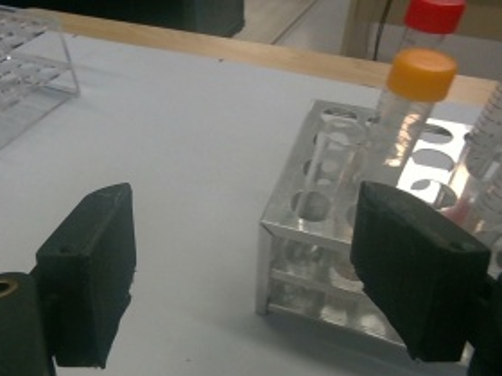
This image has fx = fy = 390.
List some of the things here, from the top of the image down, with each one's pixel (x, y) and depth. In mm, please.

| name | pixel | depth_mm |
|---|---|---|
| orange-capped plastic tube | [416, 74] | 129 |
| clear glass test tube | [336, 154] | 184 |

